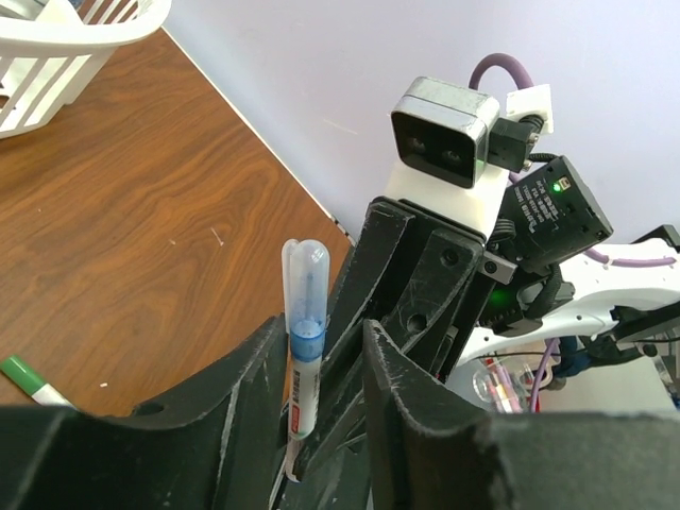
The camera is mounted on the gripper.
For the fingers to line up with the green cap at (29, 379), the hand should shift 21.6cm to the left.
Ignoring sideways offset, the green cap at (29, 379) is ahead of the fingertips along the gripper's axis by 5.0cm.
